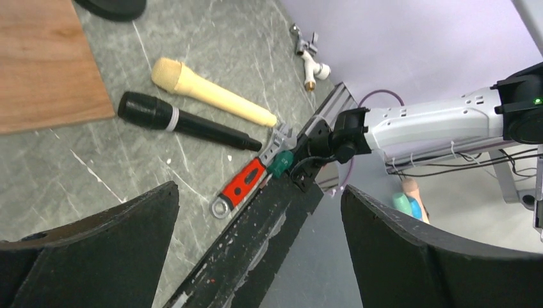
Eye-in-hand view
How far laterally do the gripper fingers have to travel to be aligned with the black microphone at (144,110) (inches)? 6.3 in left
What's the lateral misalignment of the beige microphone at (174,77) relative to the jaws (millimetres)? 134 mm left
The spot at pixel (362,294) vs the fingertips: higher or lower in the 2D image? lower
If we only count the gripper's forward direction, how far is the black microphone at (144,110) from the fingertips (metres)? 0.189 m
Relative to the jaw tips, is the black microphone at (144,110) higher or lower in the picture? higher
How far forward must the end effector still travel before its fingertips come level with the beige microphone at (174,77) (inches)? 10.0 in
